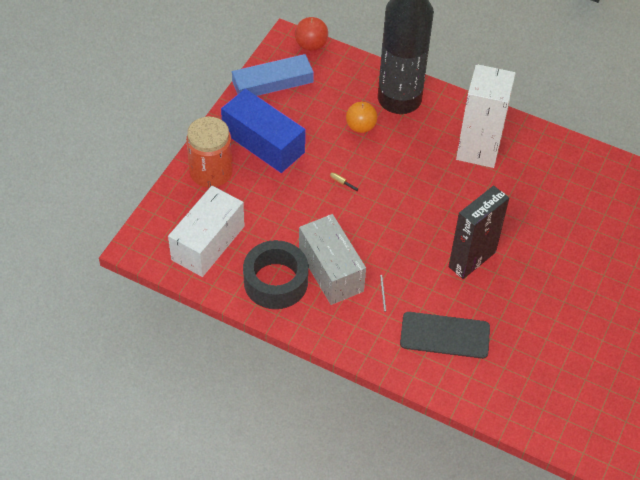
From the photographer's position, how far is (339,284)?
6.793ft

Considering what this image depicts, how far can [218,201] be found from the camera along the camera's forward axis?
2144mm

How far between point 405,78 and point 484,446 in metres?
1.086

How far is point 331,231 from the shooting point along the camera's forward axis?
6.925ft

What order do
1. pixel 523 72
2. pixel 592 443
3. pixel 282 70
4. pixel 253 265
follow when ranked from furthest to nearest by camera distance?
pixel 523 72 → pixel 282 70 → pixel 253 265 → pixel 592 443

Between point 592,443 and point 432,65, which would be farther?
point 432,65

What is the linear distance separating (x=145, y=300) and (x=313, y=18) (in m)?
1.068

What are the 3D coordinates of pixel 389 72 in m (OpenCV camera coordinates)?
(0.131, -0.315, 2.289)

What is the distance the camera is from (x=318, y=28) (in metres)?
2.418

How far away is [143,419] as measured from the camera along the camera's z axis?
2.994 metres

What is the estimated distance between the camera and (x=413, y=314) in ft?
6.877

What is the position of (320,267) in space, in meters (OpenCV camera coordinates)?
(0.001, 0.047, 2.085)

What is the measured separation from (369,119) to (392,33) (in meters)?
0.178

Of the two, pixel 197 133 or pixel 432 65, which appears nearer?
pixel 197 133

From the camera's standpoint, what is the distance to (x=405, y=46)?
221.8 centimetres

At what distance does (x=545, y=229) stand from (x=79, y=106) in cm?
179.8

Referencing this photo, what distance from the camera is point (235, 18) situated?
3.800 metres
